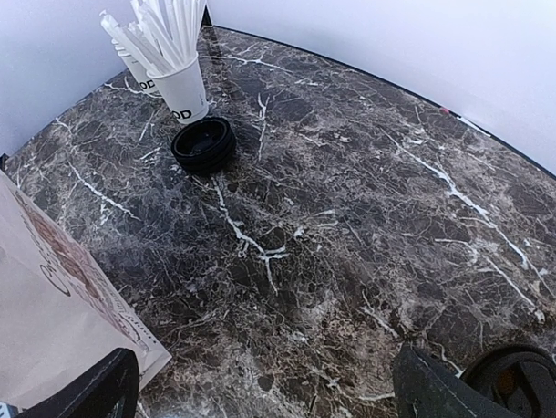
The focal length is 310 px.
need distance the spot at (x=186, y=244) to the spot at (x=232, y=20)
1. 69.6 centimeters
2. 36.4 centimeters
1.
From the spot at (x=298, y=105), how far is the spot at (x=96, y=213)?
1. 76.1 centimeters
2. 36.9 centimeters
2.
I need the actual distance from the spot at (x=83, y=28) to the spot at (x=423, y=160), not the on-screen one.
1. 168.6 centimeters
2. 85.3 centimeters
2.
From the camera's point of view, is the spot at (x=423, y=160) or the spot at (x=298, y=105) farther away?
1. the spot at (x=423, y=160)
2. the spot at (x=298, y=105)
2.
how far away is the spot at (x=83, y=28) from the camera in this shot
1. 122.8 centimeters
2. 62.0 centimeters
2.
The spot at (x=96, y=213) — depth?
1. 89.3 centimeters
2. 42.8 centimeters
2.
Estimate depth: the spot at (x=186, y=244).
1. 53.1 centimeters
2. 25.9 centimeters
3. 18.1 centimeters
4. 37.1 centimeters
4.
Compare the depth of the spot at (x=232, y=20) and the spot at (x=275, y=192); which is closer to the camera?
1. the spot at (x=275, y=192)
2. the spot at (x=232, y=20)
1.
